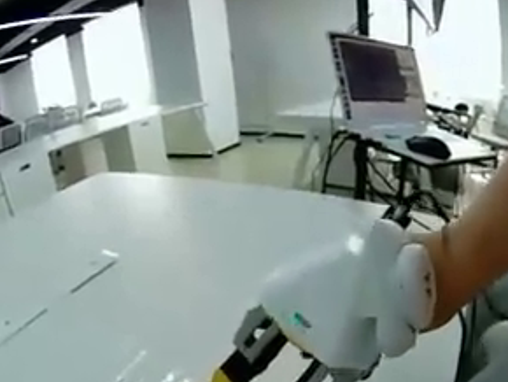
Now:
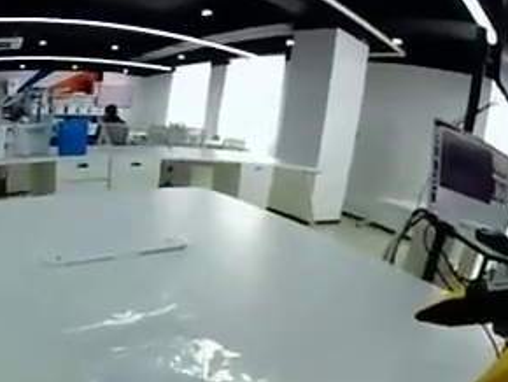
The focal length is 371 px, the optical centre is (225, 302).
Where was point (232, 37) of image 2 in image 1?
[78, 3]
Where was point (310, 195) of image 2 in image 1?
[204, 128]
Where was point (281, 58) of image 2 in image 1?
[133, 6]
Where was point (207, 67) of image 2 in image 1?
[62, 40]
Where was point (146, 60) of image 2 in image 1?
[0, 56]
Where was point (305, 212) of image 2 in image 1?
[205, 147]
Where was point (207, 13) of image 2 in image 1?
out of view
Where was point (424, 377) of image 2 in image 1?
hidden
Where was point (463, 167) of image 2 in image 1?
[369, 74]
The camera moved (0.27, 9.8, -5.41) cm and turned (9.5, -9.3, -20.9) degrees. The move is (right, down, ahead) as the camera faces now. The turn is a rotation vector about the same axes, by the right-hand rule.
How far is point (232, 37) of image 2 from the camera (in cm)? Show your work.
Same point in image 1: (78, 3)
Lens distortion: too large to triangulate
Estimated depth ~ 473.8 cm
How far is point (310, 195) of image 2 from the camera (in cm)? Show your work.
Same point in image 1: (204, 128)
Lens distortion: too large to triangulate
Estimated depth ~ 442.2 cm
